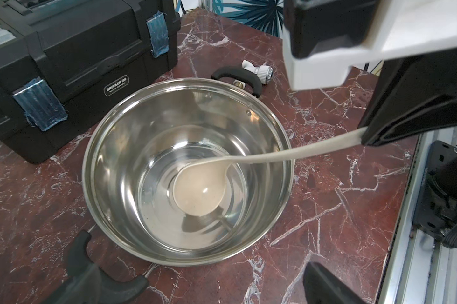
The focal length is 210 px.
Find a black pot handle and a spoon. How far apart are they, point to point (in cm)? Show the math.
Black pot handle: at (230, 71), depth ≈ 35.4 cm
Spoon: at (200, 182), depth ≈ 31.1 cm
Offset across the image ≈ 17.3 cm
Depth offset = 35.4 - 31.1 = 4.3 cm
Total distance = √(offset across the image² + depth offset²) = √(17.3² + 4.3²) = 17.8 cm
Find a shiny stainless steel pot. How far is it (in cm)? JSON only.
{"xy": [183, 120], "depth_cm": 37.9}
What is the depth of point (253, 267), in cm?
30.4
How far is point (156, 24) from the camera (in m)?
0.43
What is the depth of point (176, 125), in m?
0.38
